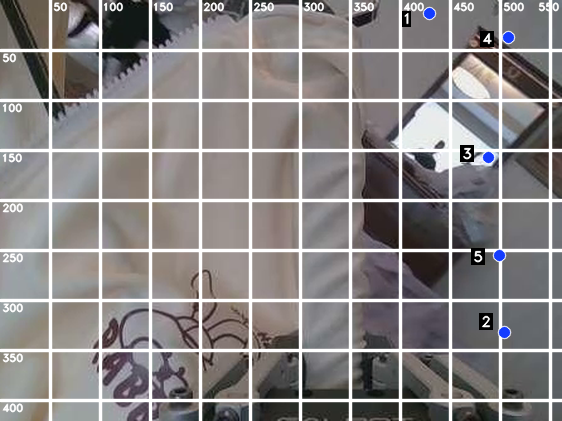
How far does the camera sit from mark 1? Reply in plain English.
About 3.42 m from the camera.
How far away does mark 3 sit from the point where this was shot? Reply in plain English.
Somewhere near 3.17 m.
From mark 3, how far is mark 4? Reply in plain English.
About 0.81 m apart.
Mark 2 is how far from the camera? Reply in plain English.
I'd estimate 3.12 m.
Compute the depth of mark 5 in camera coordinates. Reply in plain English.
It's 3.15 m away.
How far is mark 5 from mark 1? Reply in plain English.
Close to 1.73 m.
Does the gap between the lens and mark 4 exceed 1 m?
Yes.
